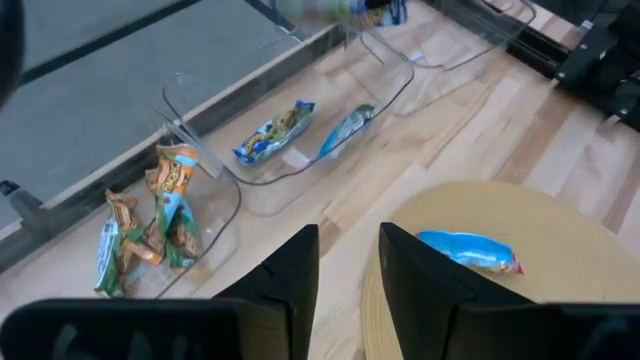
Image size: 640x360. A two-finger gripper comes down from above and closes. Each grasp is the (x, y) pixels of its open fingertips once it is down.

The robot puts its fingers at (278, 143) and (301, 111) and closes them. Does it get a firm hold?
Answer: No

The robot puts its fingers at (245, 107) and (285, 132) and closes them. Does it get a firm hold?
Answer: No

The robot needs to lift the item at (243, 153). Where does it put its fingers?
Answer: [[263, 122], [294, 146]]

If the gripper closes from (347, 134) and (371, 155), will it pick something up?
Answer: No

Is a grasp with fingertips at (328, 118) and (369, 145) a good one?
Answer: Yes

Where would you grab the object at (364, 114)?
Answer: [[334, 123], [359, 142]]

